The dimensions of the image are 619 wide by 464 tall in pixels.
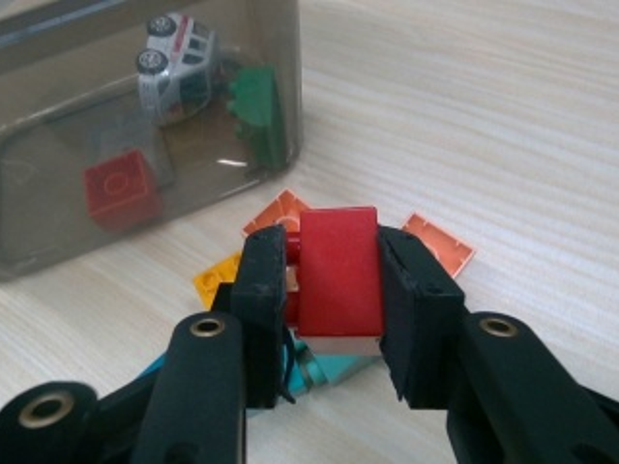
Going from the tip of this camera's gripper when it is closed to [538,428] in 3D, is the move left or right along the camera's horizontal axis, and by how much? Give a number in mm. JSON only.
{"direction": "right", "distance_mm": 23}

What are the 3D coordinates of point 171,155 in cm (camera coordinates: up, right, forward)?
(3.4, -6.1, 18.4)

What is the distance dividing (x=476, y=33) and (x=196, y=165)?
0.205 metres

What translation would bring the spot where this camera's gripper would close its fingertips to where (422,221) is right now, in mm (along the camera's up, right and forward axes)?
(11, 45, 75)

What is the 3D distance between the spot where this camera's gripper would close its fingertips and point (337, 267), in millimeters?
12

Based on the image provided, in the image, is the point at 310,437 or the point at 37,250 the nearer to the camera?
the point at 310,437

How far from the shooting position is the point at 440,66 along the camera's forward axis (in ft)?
0.867

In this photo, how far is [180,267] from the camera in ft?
0.708

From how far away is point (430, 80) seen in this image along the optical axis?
26.0 cm

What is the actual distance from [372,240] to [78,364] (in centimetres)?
16.7

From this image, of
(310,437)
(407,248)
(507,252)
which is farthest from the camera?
(507,252)

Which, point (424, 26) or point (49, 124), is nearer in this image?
point (49, 124)

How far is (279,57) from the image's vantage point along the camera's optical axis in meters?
0.163

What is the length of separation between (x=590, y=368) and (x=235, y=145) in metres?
0.179

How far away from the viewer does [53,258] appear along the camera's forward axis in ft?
0.702

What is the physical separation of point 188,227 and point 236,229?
0.028 metres

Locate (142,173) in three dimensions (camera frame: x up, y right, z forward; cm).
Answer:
(2.6, -7.5, 18.5)

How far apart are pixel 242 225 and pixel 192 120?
70mm

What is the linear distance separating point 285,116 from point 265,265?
0.127 meters

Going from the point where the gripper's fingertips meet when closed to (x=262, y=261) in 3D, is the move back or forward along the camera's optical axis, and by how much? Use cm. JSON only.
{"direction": "back", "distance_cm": 2.5}

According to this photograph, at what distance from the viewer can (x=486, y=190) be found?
219 mm

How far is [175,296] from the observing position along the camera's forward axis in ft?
0.681

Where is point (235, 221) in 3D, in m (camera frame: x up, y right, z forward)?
(0.006, -0.040, 0.226)

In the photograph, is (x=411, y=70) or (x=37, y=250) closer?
(x=37, y=250)

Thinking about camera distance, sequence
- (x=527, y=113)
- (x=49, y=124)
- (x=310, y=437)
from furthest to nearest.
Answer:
(x=527, y=113)
(x=310, y=437)
(x=49, y=124)

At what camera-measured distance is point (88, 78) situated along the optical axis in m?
0.131

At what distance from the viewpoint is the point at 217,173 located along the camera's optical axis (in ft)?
0.688
